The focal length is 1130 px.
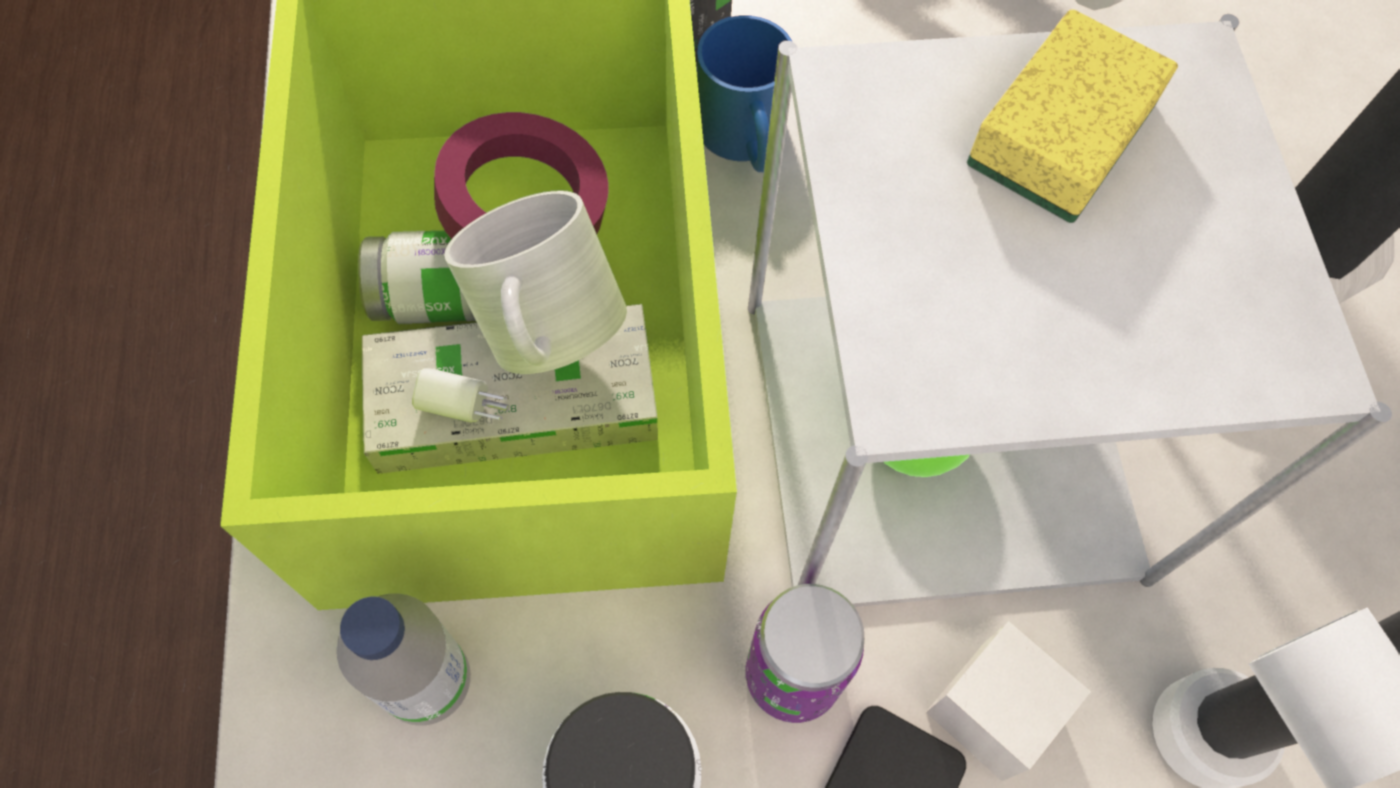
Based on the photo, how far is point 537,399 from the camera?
73.9cm

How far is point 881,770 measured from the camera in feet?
2.221

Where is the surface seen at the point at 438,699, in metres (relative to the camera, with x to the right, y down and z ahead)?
(-0.151, 0.176, 0.651)

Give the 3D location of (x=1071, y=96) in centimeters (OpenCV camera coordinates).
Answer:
(17.3, -13.9, 52.6)

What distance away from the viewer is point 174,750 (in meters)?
1.295

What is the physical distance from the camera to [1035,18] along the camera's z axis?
0.942 meters

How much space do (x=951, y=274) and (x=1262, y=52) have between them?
585 millimetres

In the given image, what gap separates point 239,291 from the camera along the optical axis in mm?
1551

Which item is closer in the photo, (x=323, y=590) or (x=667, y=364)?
(x=323, y=590)

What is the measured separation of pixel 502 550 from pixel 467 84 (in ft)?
1.213

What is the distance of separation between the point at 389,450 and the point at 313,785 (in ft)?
0.677

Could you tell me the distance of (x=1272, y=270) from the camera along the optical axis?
524mm

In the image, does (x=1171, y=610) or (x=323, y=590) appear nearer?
(x=323, y=590)

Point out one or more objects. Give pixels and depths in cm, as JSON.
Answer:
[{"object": "bottle", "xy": [402, 658], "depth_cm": 59.1}, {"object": "plug", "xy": [454, 396], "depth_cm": 70.9}]

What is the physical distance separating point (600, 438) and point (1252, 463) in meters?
0.447

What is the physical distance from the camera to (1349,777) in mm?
439

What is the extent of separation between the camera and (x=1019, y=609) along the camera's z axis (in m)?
0.729

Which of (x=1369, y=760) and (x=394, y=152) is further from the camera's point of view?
(x=394, y=152)
